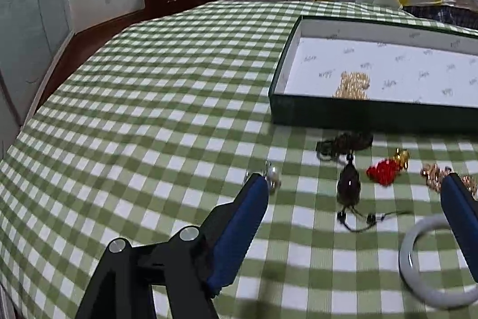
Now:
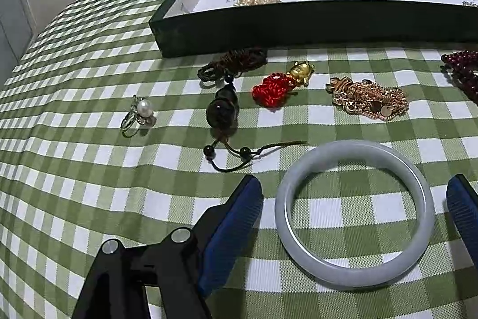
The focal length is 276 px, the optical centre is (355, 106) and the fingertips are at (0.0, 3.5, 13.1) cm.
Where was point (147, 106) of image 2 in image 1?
[277, 171]
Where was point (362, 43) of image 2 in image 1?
[440, 134]
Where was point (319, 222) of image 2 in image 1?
[426, 266]
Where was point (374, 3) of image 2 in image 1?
[451, 108]
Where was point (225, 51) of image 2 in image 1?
[334, 129]
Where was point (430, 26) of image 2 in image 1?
out of view
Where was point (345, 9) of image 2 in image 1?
[431, 110]
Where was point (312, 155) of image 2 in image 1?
[422, 223]
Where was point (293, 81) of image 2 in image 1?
[398, 166]
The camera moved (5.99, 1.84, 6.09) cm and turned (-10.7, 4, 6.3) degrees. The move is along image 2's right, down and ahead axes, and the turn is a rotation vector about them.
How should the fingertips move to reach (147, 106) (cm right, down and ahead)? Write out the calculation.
In image 1: (277, 171)
Lens distortion: too large to triangulate
Estimated depth ≈ 13.3 cm
Right of the camera ≈ -12.6 cm
Down from the camera ≈ 0.0 cm
Offset = (right, down, depth) - fingertips = (-12.6, 0.0, 13.3) - (0.0, 3.5, 13.1) = (-12.6, -3.5, 0.2) cm
Between the fingers? no
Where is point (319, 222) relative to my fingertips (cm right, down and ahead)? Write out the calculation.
In image 1: (426, 266)
Lens distortion: too large to triangulate
Estimated depth ≈ 11.2 cm
Right of the camera ≈ -1.5 cm
Down from the camera ≈ 5.0 cm
Offset = (right, down, depth) - fingertips = (-1.5, 5.0, 11.2) - (0.0, 3.5, 13.1) = (-1.5, 1.5, -1.9) cm
Between the fingers? maybe
